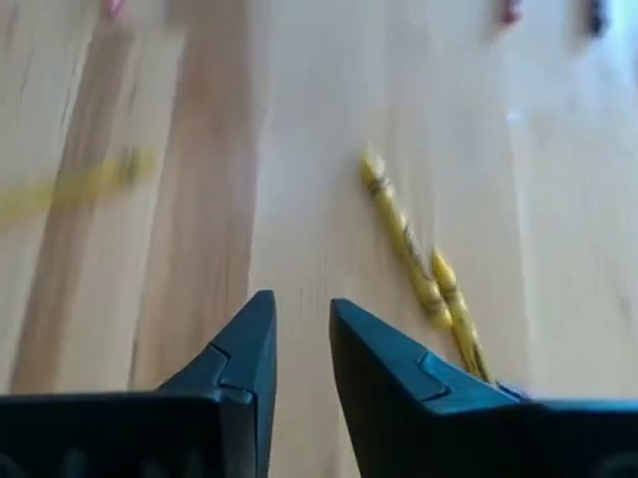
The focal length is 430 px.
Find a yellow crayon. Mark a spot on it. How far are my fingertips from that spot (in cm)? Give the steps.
Where the fingertips would meet: pixel (314, 313), depth ≈ 10.9 cm
Yellow crayon: pixel (375, 179), depth ≈ 21.0 cm
Ahead = object depth − fingertip depth = 21.0 − 10.9 = 10.1 cm
Right of the fingertips ≈ 3.9 cm
Down from the fingertips ≈ -4.8 cm
Straight-line distance = √(ahead² + right² + down²) = √(10.1² + 3.9² + (-4.8)²) = 11.8 cm
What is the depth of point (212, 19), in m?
0.223
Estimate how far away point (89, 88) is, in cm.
20.3
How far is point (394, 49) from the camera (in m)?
0.234
